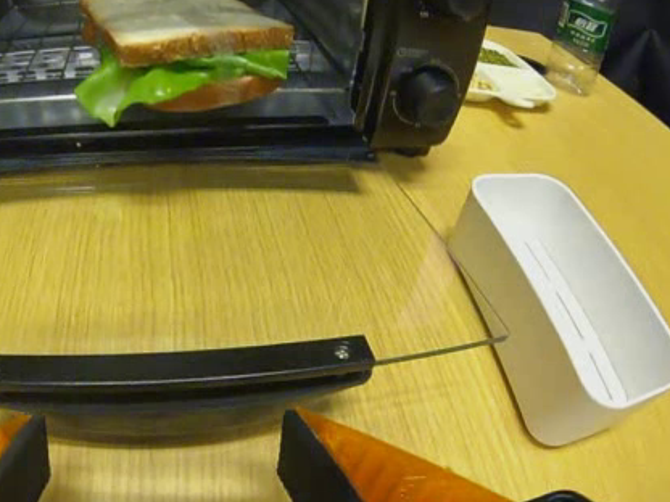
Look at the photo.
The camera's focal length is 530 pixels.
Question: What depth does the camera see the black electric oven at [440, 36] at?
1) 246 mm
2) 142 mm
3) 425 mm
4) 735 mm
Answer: 1

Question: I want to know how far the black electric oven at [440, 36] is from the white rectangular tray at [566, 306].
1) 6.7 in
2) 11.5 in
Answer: 1

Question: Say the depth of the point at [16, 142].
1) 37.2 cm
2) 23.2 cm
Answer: 2

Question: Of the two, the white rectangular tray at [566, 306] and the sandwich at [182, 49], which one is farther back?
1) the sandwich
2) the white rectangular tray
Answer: 2

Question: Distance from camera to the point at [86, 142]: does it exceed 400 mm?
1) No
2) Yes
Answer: 1

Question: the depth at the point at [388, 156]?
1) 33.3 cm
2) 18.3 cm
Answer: 1

